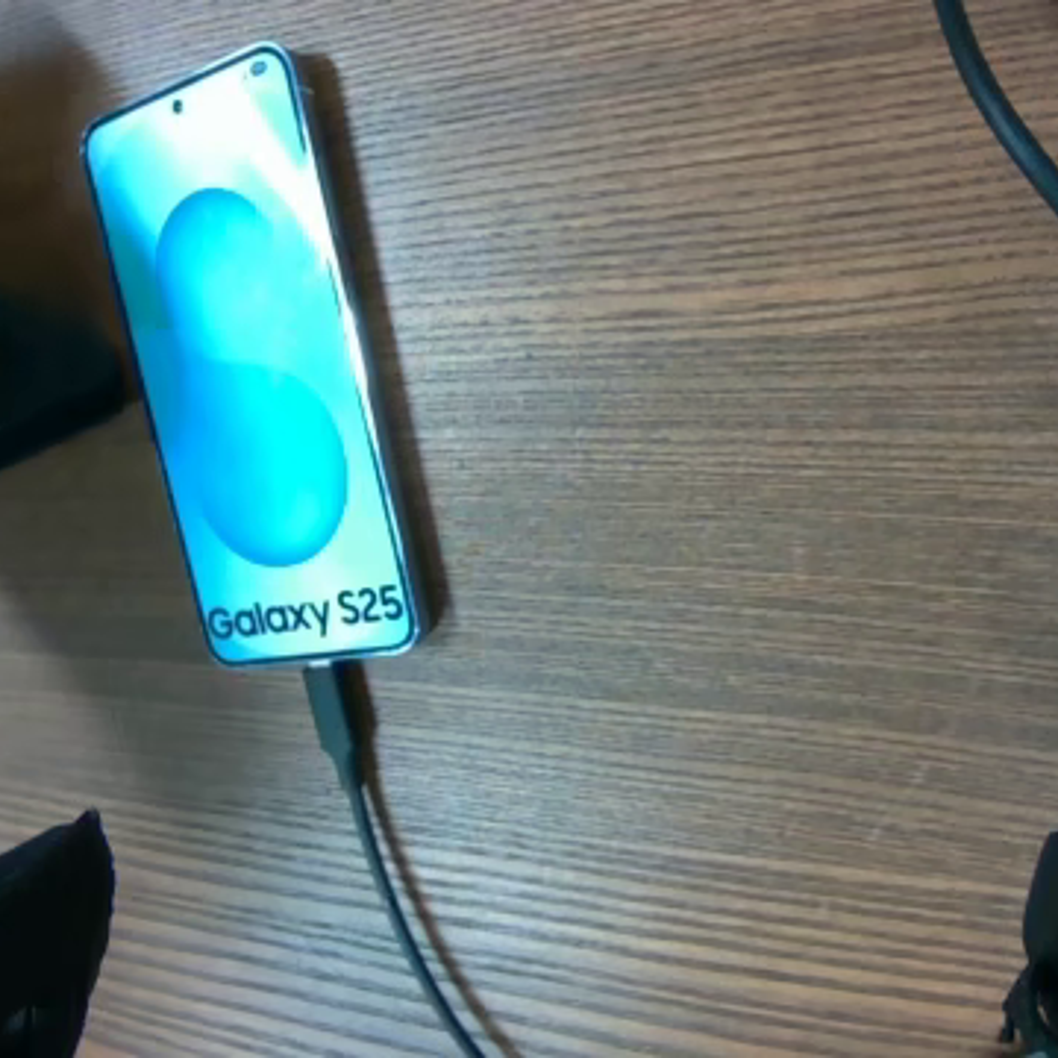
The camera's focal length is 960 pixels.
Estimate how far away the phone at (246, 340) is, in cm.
23.5
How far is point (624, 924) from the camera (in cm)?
23.5
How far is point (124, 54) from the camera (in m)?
0.24
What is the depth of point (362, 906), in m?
0.27
